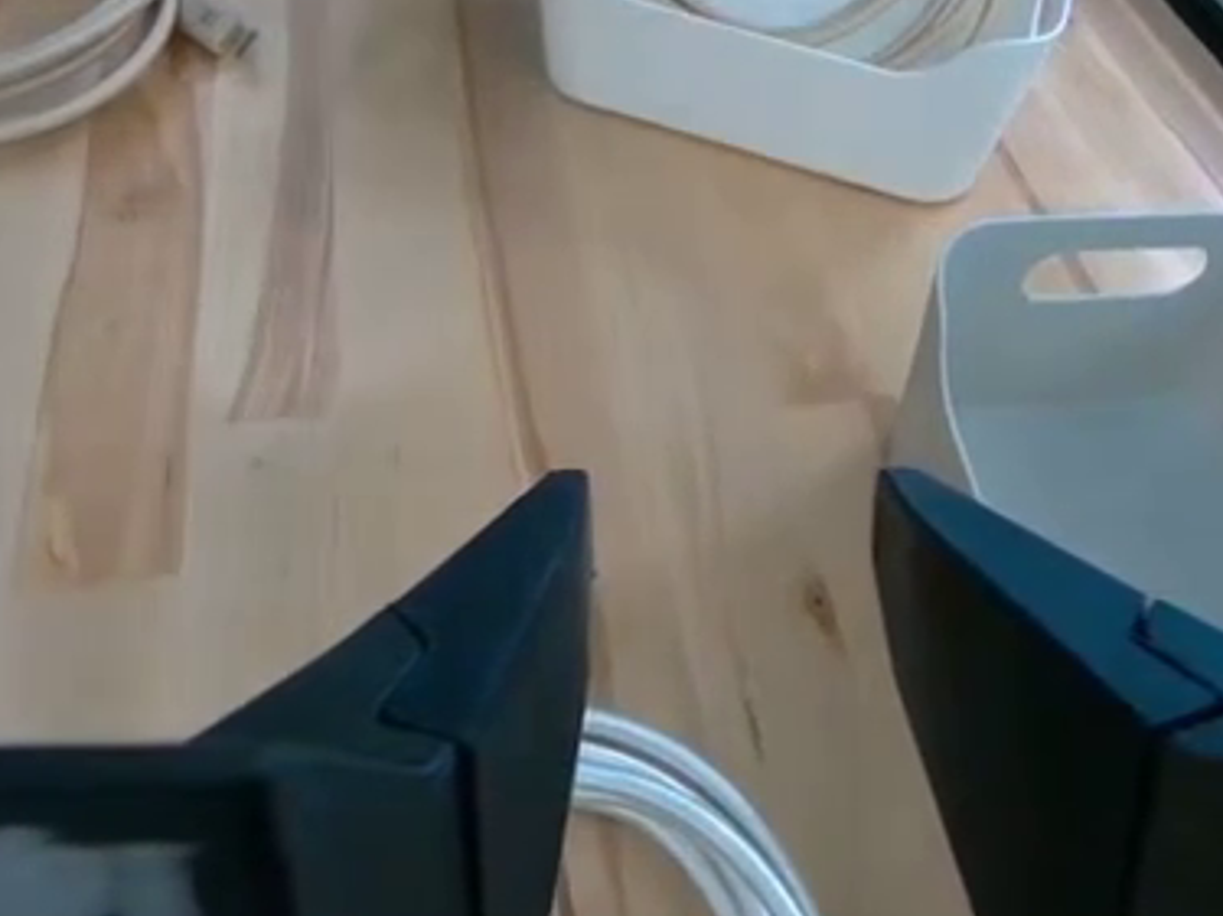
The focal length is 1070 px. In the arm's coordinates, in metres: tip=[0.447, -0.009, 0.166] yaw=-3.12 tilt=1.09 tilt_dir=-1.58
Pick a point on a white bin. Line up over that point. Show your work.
White bin: pixel (826, 92)
Spot straight below the gripper: below the image
Offset right in the image ≈ 0.057 m
Offset up in the image ≈ 0.268 m
Image right, in the arm's axes = (cos(yaw), sin(yaw)) = (cos(-3.12), sin(-3.12)) = (-1.000, -0.022)
Image up, in the arm's axes = (-sin(yaw), cos(yaw)) = (0.022, -1.000)
Move = offset right * image right + offset up * image up = 0.057 * (-1.000, -0.022) + 0.268 * (0.022, -1.000) = (-0.051, -0.269) m
Goal = tip + move = (0.447, -0.009) + (-0.051, -0.269) = (0.396, -0.278) m
Distance to move = sqrt((-0.051)^2 + (-0.269)^2) = 0.274 m
Lined up already (within 0.02 m)? 0.274 >= 0.02, so no
